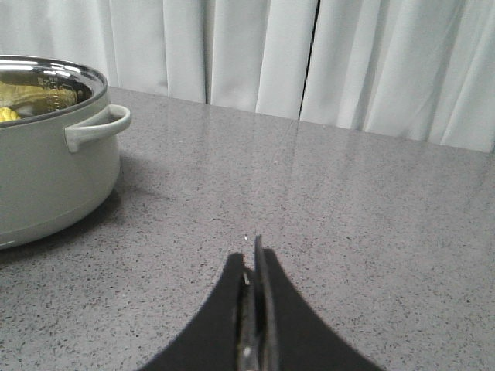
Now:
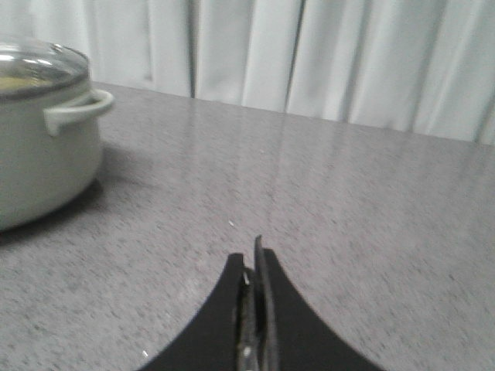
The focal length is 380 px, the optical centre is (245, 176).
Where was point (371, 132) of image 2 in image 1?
[385, 141]
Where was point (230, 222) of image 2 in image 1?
[245, 237]
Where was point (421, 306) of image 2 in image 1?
[436, 329]
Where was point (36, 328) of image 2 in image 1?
[59, 345]
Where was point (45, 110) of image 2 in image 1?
[65, 128]
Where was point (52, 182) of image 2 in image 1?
[73, 198]
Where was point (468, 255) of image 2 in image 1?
[483, 275]
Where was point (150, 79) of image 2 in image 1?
[165, 85]
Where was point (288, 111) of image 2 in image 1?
[301, 119]
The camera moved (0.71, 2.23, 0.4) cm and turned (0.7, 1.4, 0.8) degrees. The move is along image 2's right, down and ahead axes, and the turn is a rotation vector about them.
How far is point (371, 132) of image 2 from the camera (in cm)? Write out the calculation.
Match in image 1: (385, 141)
Lens distortion: small
Without the rotation = (385, 141) rotated by (-0.7, -1.4, -0.8) degrees = (374, 144)
Disparity in y = 144 - 132 = 12 px
Pixels from centre = 144 - 176 = -32 px
Depth = (focal length * move down - pixels from centre * move ahead) / disparity = (380 * 2.23 - (-32) * 0.4) / 12 = (847.4 - (-12.8)) / 12 = 860.2 / 12 = 71.7 cm
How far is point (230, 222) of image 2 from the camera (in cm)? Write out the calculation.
Match in image 1: (245, 237)
Lens distortion: small
Without the rotation = (245, 237) rotated by (-0.7, -1.4, -0.8) degrees = (237, 242)
Disparity in y = 242 - 222 = 20 px
Pixels from centre = 242 - 176 = 66 px
Depth = (focal length * move down - pixels from centre * move ahead) / disparity = (380 * 2.23 - 66 * 0.4) / 20 = (847.4 - 26.4) / 20 = 821 / 20 = 41.0 cm
